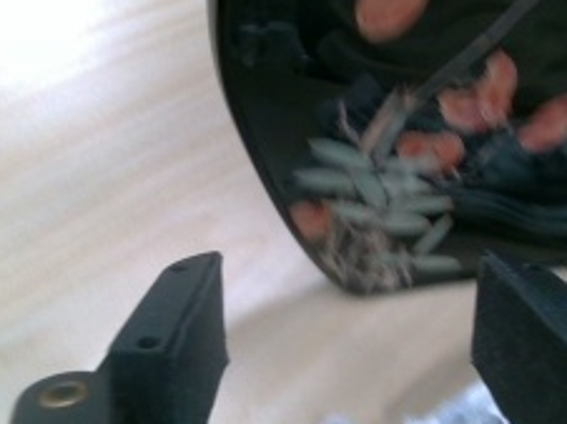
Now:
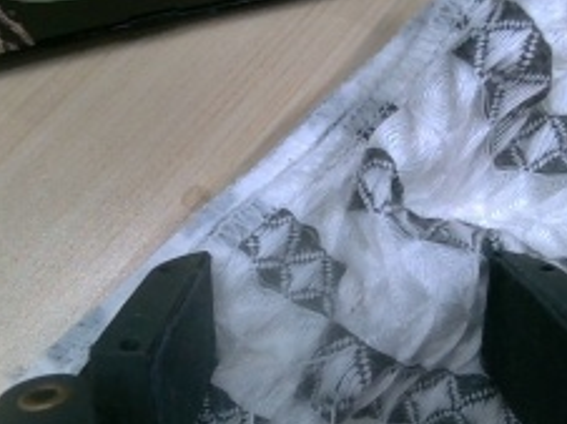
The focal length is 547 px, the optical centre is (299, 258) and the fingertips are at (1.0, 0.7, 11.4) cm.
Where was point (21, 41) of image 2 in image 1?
[405, 284]
